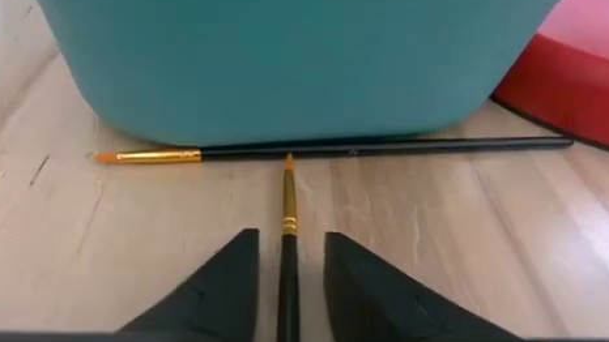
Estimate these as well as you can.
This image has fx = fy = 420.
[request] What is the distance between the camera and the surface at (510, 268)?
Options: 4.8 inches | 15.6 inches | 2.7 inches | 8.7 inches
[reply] 4.8 inches
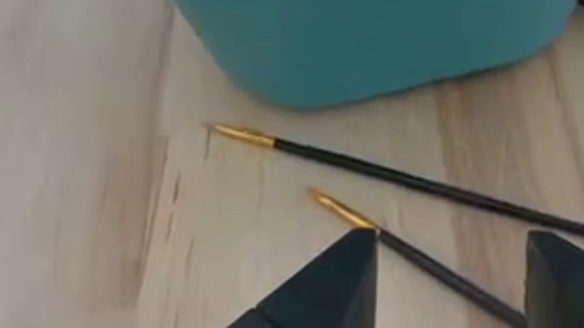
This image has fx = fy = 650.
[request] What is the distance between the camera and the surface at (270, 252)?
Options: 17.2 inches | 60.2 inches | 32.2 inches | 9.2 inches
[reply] 9.2 inches
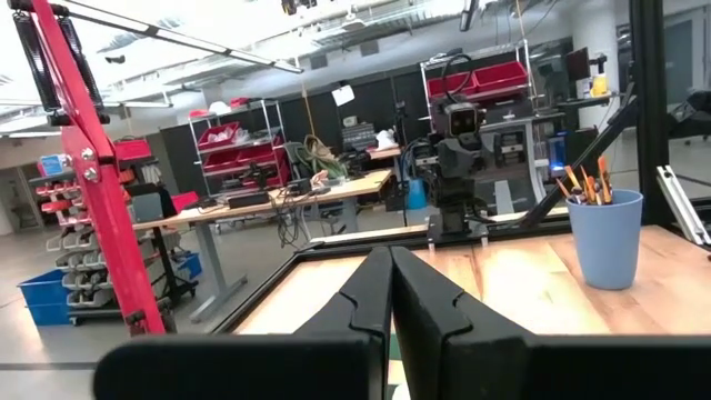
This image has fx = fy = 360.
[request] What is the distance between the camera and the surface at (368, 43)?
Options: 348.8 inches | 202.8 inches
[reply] 202.8 inches
